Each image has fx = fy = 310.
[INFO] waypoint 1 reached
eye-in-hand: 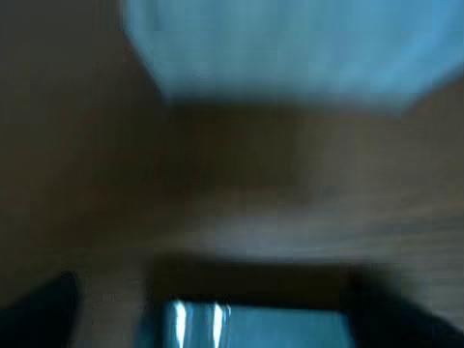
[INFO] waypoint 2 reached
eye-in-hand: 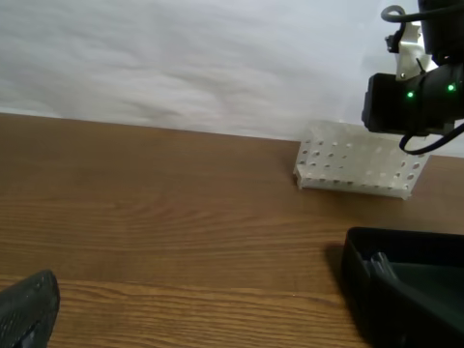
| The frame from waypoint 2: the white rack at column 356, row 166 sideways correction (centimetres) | right 21.0 |
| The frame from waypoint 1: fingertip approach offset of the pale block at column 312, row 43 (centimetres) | 13.0 |
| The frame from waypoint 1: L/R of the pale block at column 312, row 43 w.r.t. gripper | right |
